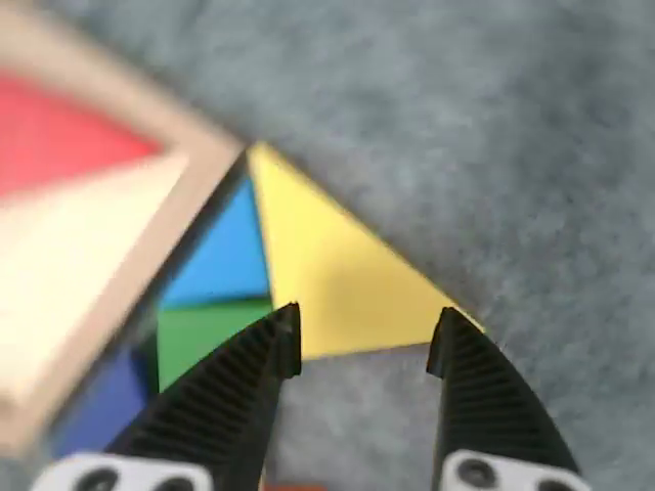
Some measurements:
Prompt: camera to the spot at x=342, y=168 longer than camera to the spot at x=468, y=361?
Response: yes

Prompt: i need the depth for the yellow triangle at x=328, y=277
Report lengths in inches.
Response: 5.5 inches

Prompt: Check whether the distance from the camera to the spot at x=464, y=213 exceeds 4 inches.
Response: yes

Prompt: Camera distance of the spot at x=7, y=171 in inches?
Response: 4.7 inches

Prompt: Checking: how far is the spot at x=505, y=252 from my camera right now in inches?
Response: 6.1 inches

